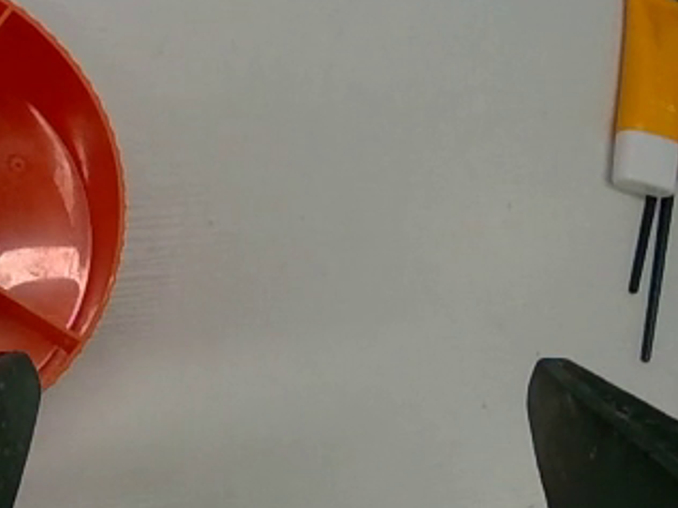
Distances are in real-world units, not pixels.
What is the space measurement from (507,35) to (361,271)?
14.9 centimetres

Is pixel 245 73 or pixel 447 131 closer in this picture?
pixel 245 73

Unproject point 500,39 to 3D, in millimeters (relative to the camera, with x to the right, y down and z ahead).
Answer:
(82, -108, 429)

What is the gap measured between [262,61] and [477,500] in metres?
0.224

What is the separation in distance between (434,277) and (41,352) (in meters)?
0.195

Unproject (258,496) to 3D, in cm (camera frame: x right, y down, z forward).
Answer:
(-3.4, 10.2, 34.9)

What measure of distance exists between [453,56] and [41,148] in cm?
21.5

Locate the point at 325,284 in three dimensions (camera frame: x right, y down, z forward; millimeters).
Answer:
(-6, 13, 374)

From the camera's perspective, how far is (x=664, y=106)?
0.440 m

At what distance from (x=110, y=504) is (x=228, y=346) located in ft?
0.260

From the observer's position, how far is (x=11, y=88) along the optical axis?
0.888 feet

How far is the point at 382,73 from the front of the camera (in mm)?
400

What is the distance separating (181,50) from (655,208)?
0.258 m

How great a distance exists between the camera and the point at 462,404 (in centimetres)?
39.1

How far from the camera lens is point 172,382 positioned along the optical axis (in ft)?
1.123

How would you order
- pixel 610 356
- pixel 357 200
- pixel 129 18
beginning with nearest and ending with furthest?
pixel 129 18
pixel 357 200
pixel 610 356

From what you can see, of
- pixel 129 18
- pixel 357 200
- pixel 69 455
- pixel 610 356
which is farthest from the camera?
pixel 610 356

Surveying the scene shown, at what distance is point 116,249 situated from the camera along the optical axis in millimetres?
248

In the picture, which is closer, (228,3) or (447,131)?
(228,3)

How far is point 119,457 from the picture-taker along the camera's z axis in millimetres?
330

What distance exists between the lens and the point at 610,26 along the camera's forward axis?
45.8 cm

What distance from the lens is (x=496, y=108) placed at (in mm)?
422

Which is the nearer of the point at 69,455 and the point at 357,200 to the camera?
the point at 69,455
